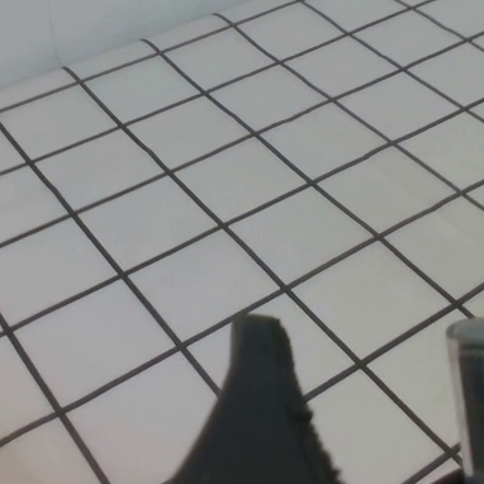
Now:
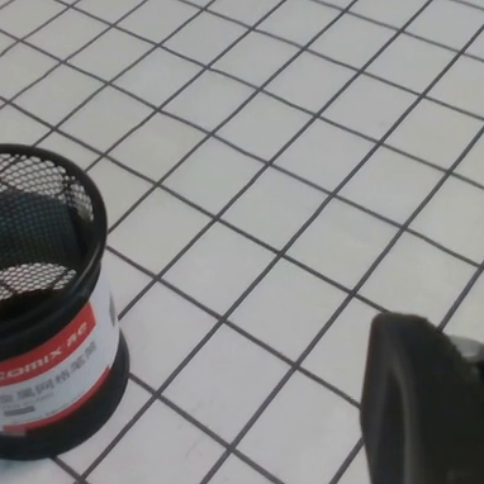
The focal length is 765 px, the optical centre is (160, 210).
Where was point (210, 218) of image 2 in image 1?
out of view
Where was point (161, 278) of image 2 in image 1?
out of view
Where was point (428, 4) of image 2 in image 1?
out of view
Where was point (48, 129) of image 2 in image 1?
[448, 305]
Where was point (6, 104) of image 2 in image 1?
[377, 243]
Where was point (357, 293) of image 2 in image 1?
out of view
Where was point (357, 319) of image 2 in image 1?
out of view
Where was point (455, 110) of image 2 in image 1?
out of view
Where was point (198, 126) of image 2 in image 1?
out of view
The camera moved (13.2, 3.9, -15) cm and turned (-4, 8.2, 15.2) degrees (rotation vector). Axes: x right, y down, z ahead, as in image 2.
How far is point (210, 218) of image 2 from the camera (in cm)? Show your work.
Match in image 1: out of view, so can't triangulate
Depth ≈ 39.2 cm
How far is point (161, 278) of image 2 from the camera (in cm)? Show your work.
Match in image 1: out of view, so can't triangulate
Depth ≈ 36.9 cm
